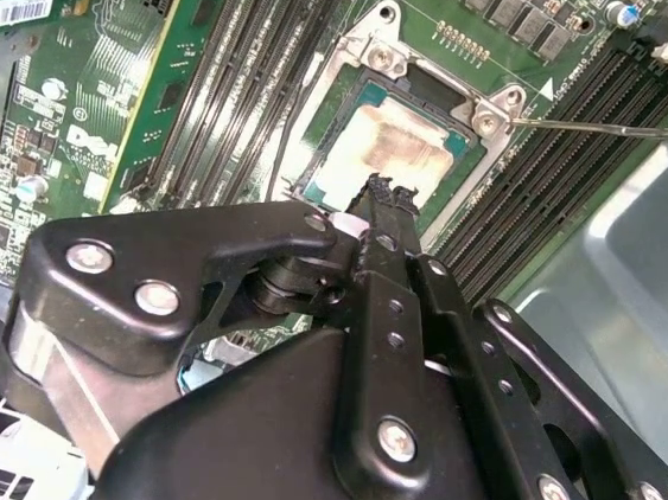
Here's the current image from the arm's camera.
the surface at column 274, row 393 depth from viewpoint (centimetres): 6.8
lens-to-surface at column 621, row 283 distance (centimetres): 17.4
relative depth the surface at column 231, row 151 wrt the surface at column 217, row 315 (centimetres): 8.6
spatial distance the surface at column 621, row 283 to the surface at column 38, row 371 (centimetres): 18.4
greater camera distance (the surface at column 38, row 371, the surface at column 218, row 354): surface at column 218, row 354
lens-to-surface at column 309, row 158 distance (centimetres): 18.5
